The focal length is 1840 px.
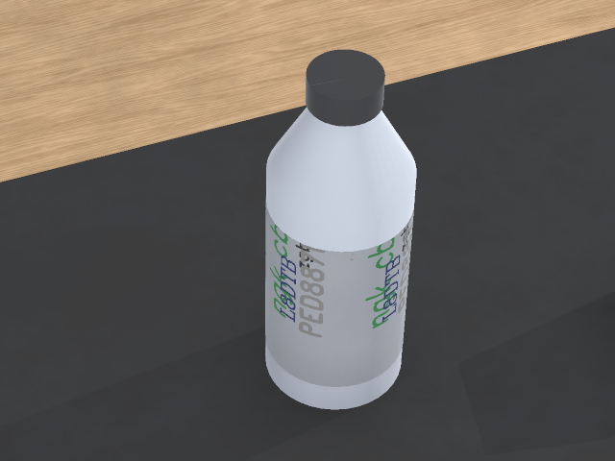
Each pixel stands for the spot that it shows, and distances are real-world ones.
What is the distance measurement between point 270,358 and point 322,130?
0.437ft

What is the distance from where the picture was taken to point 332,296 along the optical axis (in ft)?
2.42

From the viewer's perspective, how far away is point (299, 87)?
1904mm

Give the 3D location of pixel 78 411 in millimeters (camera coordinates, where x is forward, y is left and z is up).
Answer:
(784, 98, -77)

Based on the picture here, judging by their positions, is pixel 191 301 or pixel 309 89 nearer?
pixel 309 89

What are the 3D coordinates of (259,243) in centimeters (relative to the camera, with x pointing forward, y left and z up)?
(85.8, 2.2, -0.6)

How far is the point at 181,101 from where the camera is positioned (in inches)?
74.22

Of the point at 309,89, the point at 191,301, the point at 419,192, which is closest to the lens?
the point at 309,89

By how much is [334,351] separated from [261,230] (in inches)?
4.70

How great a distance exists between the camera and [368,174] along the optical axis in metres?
0.70

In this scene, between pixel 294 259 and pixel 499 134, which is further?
pixel 499 134

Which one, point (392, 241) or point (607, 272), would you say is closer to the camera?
point (392, 241)

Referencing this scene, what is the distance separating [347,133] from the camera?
698 mm

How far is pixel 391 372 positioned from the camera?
2.593ft

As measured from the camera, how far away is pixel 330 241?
71.6 cm

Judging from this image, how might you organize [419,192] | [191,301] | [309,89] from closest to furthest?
1. [309,89]
2. [191,301]
3. [419,192]

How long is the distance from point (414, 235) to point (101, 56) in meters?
1.12

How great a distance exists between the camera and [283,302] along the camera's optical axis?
2.474 ft

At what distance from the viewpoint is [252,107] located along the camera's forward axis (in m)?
1.88

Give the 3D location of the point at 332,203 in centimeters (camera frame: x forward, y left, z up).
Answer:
(70.6, -0.9, 1.1)

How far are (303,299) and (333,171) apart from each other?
0.07 metres

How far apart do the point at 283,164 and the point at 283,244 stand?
35 mm

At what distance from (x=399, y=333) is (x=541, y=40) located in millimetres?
1231
